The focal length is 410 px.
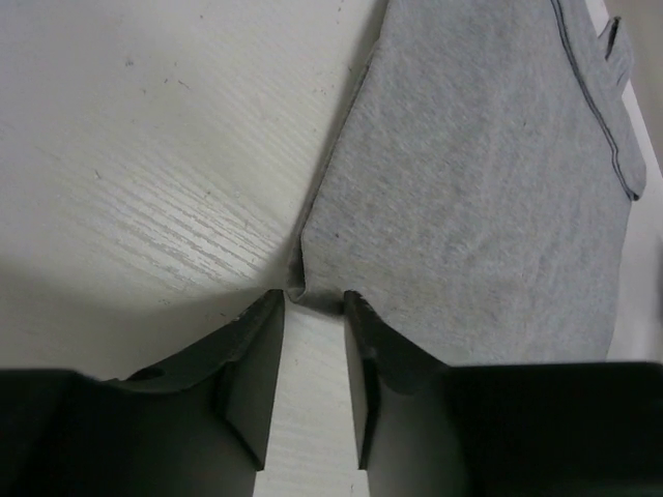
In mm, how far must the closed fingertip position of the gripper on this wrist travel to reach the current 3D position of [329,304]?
22

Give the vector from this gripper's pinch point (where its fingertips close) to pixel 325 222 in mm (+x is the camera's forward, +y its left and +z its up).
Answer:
(15, -6, 30)

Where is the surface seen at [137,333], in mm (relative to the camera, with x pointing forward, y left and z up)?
(123, 57, -24)

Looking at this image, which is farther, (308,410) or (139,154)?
(308,410)

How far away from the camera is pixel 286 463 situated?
0.529ft

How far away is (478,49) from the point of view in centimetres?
23.0

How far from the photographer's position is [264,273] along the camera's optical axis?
0.492ft

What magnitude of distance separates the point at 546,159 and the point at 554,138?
0.02m

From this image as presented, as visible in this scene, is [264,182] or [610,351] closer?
[264,182]

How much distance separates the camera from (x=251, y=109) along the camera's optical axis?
0.468 ft

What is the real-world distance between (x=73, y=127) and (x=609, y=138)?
1.449 ft

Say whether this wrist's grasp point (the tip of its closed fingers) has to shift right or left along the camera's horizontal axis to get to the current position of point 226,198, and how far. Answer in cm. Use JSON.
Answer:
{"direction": "left", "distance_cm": 2.9}

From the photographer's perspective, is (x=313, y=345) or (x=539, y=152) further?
(x=539, y=152)

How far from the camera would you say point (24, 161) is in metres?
0.10

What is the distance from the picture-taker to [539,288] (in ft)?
0.99

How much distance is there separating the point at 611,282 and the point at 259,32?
427 millimetres

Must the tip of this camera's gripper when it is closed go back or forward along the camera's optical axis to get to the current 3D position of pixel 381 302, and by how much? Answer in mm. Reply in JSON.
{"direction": "forward", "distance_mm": 40}

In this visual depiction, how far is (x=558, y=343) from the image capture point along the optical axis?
33.2cm

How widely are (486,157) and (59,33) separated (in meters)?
0.21

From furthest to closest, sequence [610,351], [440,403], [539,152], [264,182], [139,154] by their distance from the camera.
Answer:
[610,351] > [539,152] > [264,182] > [139,154] > [440,403]

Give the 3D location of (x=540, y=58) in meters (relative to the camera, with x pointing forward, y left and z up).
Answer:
(0.279, -0.151, 0.137)

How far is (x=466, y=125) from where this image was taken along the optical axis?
0.23 meters

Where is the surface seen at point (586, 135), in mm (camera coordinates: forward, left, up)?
(343, -226, 102)

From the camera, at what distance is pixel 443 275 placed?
8.63 inches

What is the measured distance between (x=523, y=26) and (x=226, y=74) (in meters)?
0.23

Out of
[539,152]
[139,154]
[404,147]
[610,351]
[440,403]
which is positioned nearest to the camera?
[440,403]

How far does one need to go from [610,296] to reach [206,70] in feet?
1.46
